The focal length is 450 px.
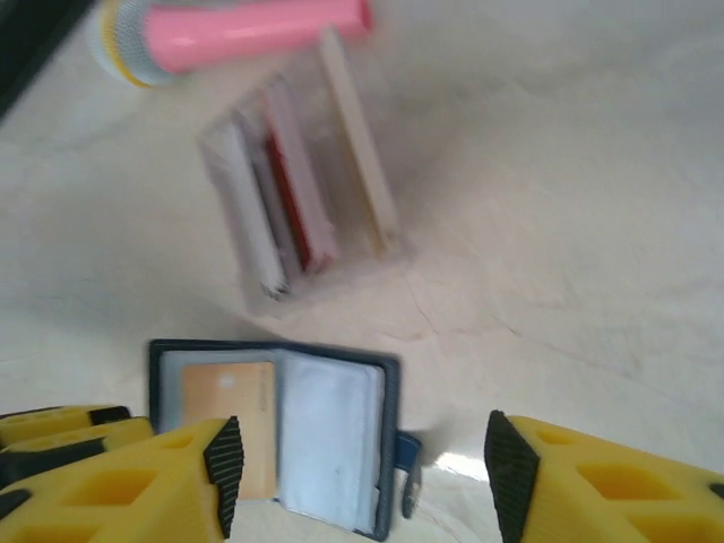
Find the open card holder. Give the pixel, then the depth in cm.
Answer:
(328, 424), 25.8 cm

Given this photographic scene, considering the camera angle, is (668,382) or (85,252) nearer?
(668,382)

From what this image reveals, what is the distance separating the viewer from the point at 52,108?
36.2cm

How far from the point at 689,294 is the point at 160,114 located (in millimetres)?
332

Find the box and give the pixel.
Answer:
(390, 243)

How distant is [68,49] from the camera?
1.154 feet

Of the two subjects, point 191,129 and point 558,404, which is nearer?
point 558,404

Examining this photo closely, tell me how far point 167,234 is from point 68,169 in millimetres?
122

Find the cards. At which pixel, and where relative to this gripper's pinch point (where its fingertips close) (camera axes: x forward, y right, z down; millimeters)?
(296,192), offset (101, -28, -70)

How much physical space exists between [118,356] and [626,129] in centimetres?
36.1

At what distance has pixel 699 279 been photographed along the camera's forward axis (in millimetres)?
190

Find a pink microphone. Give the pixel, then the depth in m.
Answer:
(226, 34), 0.252 m

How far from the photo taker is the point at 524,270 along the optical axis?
21.9 cm

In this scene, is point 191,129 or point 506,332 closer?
point 506,332

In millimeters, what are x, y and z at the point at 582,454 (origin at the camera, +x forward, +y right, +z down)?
(71, 36, 29)

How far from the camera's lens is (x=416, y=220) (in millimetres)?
240

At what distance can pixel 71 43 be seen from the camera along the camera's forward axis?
13.76 inches

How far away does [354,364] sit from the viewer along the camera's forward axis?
0.817 feet

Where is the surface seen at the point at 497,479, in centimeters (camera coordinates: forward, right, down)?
(8.6, 2.7, 4.0)

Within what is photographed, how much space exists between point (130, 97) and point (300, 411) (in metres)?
0.26

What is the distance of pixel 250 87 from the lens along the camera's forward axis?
28.1 cm
